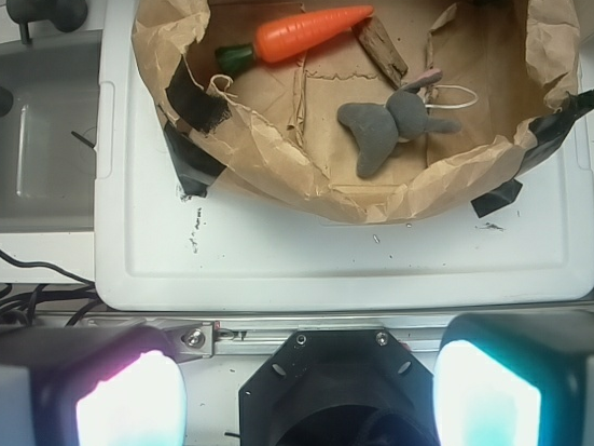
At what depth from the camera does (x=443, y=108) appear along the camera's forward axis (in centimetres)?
29.1

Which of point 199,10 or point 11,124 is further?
point 11,124

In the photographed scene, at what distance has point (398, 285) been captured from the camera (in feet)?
0.936

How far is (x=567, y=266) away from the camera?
27.9 centimetres

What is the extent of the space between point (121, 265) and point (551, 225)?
1.182ft

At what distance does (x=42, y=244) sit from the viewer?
30.8 centimetres

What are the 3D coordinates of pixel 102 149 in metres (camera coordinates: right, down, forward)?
(-0.169, -0.064, 0.302)

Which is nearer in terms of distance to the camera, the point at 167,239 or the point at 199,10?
the point at 199,10

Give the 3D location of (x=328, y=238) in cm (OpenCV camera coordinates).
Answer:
(2.6, 1.2, 29.2)

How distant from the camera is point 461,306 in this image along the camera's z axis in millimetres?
283

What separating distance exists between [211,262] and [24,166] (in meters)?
0.204

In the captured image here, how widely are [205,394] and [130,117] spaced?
9.65 inches

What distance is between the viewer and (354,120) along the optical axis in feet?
0.898

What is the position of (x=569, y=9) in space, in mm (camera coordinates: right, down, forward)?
(155, -121, 183)

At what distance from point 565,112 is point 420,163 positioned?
0.132m

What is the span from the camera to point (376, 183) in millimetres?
290

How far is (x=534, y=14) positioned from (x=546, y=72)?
3.5 cm

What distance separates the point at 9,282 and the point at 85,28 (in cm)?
24.8

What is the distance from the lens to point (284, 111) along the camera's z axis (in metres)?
0.299

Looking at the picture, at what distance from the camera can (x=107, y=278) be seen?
0.296 m
